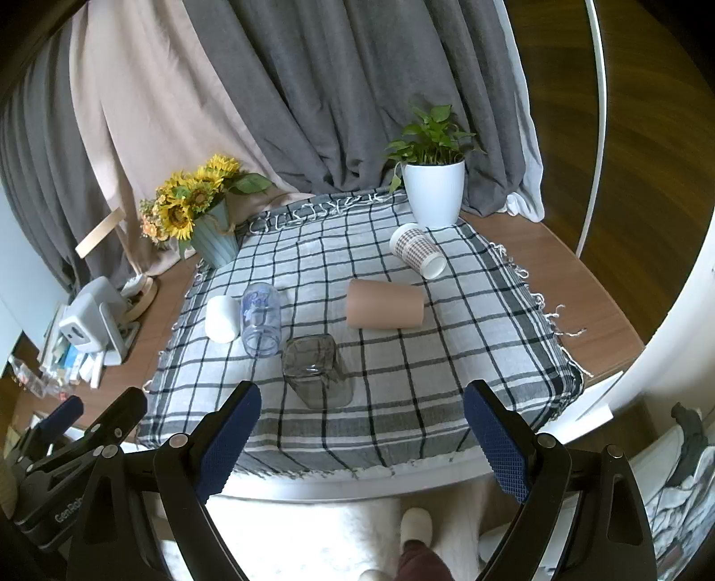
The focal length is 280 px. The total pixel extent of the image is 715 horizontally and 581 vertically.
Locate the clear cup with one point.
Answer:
[260, 320]

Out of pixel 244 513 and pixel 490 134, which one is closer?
pixel 490 134

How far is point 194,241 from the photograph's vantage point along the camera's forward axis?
57.0 cm

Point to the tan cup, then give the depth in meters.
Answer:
[385, 304], 0.371 meters

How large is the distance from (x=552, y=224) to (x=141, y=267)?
3.969 feet

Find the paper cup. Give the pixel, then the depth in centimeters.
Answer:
(417,256), 45.0 centimeters

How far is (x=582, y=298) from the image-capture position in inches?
14.72

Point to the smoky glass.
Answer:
(317, 370)

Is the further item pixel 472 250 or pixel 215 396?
pixel 472 250

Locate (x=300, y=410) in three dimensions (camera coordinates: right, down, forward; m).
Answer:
(-0.080, 0.137, 0.338)

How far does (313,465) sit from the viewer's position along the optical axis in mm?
330

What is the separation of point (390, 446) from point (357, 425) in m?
0.049

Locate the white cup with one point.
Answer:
[222, 318]

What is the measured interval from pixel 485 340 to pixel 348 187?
0.546 meters

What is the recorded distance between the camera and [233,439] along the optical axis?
0.084 meters

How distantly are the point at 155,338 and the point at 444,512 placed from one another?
105.0cm

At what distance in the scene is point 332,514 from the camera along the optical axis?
0.802 metres

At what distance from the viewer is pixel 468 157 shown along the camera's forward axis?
0.546m

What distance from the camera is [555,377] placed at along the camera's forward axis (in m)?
0.290

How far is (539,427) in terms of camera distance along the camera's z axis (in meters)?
0.321

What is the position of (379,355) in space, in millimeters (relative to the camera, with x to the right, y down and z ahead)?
(24, 68, 381)

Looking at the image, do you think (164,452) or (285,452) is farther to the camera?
(285,452)
